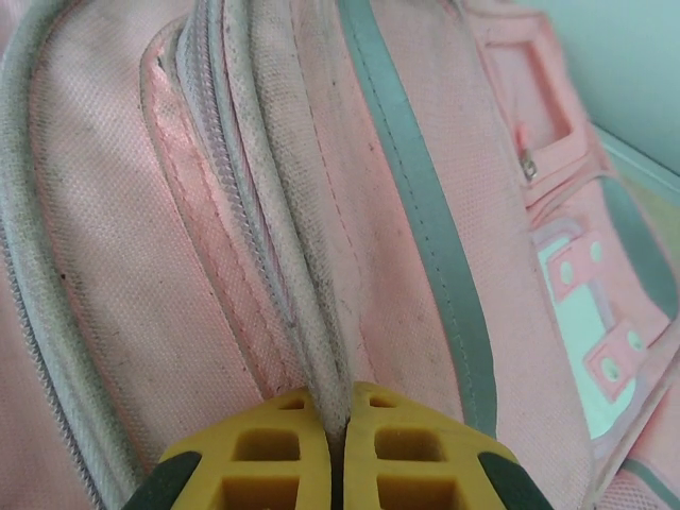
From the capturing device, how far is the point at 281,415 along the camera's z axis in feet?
0.25

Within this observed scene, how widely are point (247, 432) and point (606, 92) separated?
16.57 inches

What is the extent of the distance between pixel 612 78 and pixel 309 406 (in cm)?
39.8

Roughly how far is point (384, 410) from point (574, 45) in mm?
377

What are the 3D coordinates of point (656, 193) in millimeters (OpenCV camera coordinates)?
(296, -57, 387)

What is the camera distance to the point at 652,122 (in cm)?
36.6

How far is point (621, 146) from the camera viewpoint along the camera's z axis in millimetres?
396

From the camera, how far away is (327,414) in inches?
2.89

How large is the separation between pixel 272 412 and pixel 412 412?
0.03 metres

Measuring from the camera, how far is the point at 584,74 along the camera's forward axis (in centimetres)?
35.7

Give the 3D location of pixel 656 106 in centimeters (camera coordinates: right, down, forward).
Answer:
(26.8, -12.6, 35.1)

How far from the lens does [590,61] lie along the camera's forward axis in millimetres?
344

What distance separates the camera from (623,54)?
32.6 cm

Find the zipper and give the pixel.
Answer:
[247,216]

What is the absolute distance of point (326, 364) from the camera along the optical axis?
0.245 feet
